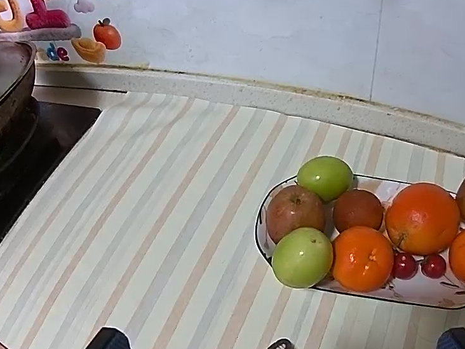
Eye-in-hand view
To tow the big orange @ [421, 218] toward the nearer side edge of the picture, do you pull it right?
yes
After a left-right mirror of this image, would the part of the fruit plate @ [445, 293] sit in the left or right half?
left
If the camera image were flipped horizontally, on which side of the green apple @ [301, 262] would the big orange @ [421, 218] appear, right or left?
left
